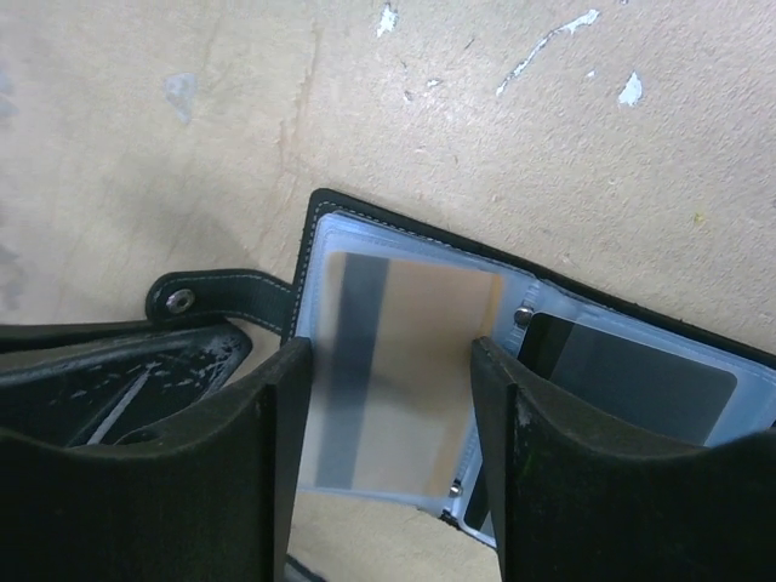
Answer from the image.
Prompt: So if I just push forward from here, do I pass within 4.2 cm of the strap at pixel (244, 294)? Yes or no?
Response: no

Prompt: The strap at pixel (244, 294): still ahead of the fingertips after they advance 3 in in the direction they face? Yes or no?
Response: no

